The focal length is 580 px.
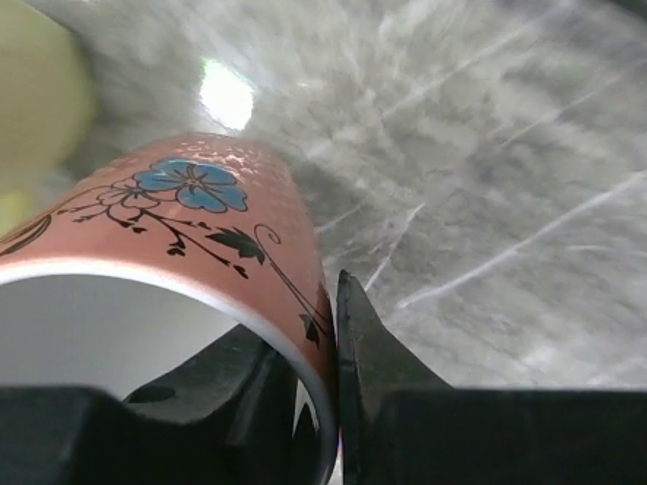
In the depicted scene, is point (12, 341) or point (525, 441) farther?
point (12, 341)

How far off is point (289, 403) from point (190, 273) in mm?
35

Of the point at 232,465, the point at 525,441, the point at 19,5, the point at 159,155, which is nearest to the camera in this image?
the point at 525,441

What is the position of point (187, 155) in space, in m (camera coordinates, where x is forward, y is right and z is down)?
(0.142, -0.034, -0.022)

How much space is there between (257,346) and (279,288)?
1.5 cm

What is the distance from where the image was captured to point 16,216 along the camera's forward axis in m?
0.220

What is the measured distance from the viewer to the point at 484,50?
21.7cm

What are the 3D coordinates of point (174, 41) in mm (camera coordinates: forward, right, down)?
(232, -61, -82)

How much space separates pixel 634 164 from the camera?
0.225 m

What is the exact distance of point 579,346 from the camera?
25.6cm

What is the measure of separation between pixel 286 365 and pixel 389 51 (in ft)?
0.510

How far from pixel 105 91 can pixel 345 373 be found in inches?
7.97

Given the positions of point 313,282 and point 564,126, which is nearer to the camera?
point 313,282

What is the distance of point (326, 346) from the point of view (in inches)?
4.50

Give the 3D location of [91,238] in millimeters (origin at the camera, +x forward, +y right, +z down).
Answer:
(96, -39, -1)

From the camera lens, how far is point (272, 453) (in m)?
0.096

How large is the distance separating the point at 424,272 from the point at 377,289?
0.074 feet

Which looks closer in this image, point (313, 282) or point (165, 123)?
point (313, 282)

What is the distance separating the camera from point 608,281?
243mm

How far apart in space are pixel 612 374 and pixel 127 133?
0.241 metres

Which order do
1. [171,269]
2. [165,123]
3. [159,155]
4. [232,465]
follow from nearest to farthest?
[232,465]
[171,269]
[159,155]
[165,123]

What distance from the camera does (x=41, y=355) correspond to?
5.00 inches

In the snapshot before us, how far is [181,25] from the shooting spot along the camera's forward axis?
22.9 cm
